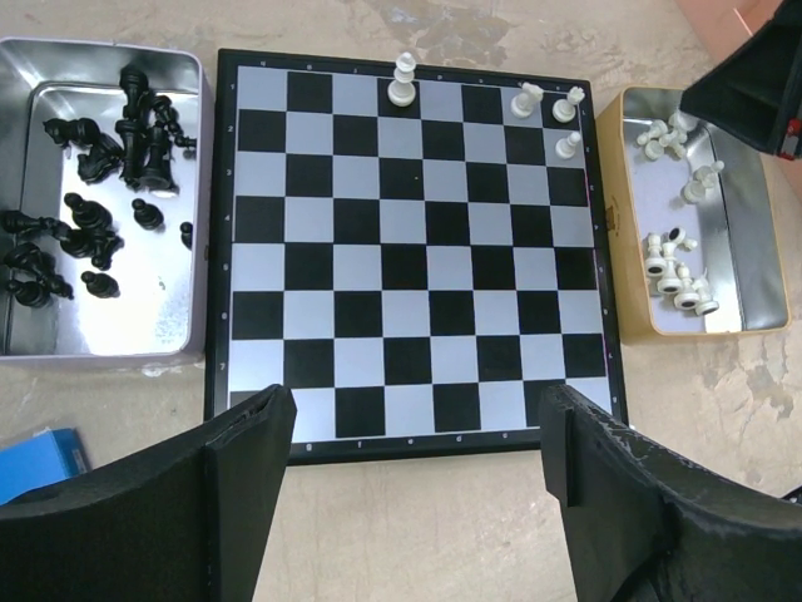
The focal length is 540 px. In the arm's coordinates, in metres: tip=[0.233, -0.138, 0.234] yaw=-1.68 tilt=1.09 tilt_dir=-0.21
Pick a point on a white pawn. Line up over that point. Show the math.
White pawn: pixel (401, 88)
Going straight down, the gripper lands at: (374, 424)
Error right in the picture ≈ 0.008 m
Error up in the picture ≈ 0.232 m
Picture right, in the arm's axes = (cos(yaw), sin(yaw)) = (cos(-1.68), sin(-1.68)) = (-0.109, -0.994)
Picture up, in the arm's axes = (-sin(yaw), cos(yaw)) = (0.994, -0.109)
Move = error right · picture right + error up · picture up = 0.008 · (-0.109, -0.994) + 0.232 · (0.994, -0.109) = (0.230, -0.033) m
New position = tip + move = (0.233, -0.138) + (0.230, -0.033) = (0.463, -0.171) m
Length of the move = √(0.230² + (-0.033)²) = 0.232 m
Already lined up (within 0.02 m)? 0.232 ≥ 0.02, so no
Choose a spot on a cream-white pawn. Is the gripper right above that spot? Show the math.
Cream-white pawn: pixel (563, 109)
Going straight down, the gripper lands at: (374, 424)
Error right in the picture ≈ 0.133 m
Error up in the picture ≈ 0.237 m
Picture right, in the arm's axes = (cos(yaw), sin(yaw)) = (cos(-1.68), sin(-1.68)) = (-0.109, -0.994)
Picture up, in the arm's axes = (-sin(yaw), cos(yaw)) = (0.994, -0.109)
Move = error right · picture right + error up · picture up = 0.133 · (-0.109, -0.994) + 0.237 · (0.994, -0.109) = (0.221, -0.158) m
New position = tip + move = (0.233, -0.138) + (0.221, -0.158) = (0.454, -0.296) m
Length of the move = √(0.221² + (-0.158)²) = 0.272 m
Lined up (within 0.02 m)? 0.272 ≥ 0.02, so no
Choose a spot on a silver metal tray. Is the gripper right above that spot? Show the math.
Silver metal tray: pixel (50, 75)
Going straight down, the gripper lands at: (374, 424)
Error right in the picture ≈ -0.219 m
Error up in the picture ≈ 0.217 m
Picture right, in the arm's axes = (cos(yaw), sin(yaw)) = (cos(-1.68), sin(-1.68)) = (-0.109, -0.994)
Picture up, in the arm's axes = (-sin(yaw), cos(yaw)) = (0.994, -0.109)
Move = error right · picture right + error up · picture up = -0.219 · (-0.109, -0.994) + 0.217 · (0.994, -0.109) = (0.240, 0.194) m
New position = tip + move = (0.233, -0.138) + (0.240, 0.194) = (0.473, 0.056) m
Length of the move = √(0.240² + 0.194²) = 0.309 m
Lined up (within 0.02 m)? 0.309 ≥ 0.02, so no
